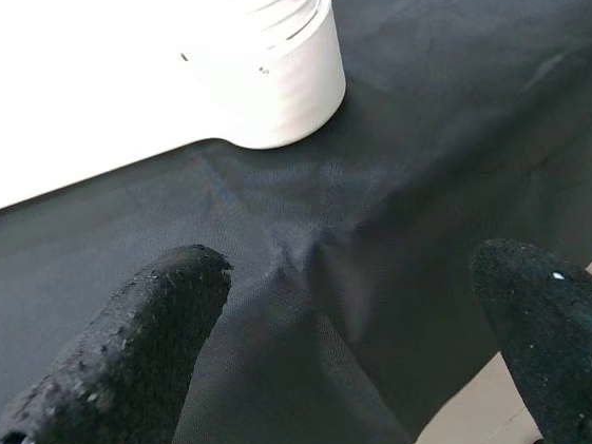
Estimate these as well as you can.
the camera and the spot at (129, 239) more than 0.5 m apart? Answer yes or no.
no
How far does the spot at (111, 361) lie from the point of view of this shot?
I'd estimate 6.2 cm.
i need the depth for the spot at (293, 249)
18.2 cm from the camera.
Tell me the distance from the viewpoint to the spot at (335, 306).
17.7 cm, roughly.
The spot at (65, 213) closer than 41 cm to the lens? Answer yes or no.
yes
